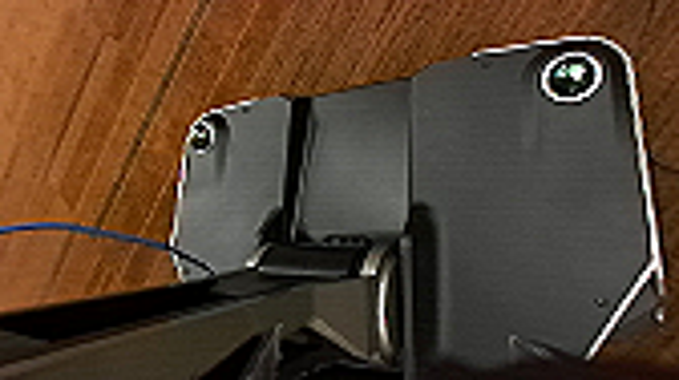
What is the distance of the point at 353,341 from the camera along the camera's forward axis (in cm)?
33.4

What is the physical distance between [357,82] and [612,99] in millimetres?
499

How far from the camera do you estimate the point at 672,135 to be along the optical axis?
1.829ft

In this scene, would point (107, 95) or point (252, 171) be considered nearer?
point (252, 171)

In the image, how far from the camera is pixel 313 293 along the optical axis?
285 millimetres

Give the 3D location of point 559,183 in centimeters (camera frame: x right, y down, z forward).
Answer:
(22.8, -0.6, 37.8)

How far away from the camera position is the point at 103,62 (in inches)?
47.35

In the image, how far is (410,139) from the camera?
463 mm

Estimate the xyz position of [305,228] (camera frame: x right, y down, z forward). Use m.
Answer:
(-0.049, 0.056, 0.528)

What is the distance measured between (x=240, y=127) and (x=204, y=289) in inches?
14.34

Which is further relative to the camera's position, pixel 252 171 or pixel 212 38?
pixel 212 38

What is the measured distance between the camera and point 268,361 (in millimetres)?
127

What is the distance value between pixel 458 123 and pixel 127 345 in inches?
15.10

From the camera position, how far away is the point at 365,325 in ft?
1.135

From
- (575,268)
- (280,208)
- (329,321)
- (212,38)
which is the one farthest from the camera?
(212,38)

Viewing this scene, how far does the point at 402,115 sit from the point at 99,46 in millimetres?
1207

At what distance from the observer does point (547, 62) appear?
39.7 cm

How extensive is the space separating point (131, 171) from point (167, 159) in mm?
162

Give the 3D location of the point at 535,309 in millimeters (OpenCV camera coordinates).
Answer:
(197, 120, 367)

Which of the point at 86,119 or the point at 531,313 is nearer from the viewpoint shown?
the point at 531,313

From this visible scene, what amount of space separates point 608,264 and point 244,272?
35.3 cm

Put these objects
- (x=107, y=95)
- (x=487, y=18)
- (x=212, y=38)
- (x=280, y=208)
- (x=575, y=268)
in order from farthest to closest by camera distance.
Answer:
1. (x=107, y=95)
2. (x=212, y=38)
3. (x=487, y=18)
4. (x=280, y=208)
5. (x=575, y=268)

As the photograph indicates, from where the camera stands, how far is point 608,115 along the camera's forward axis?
36.9cm
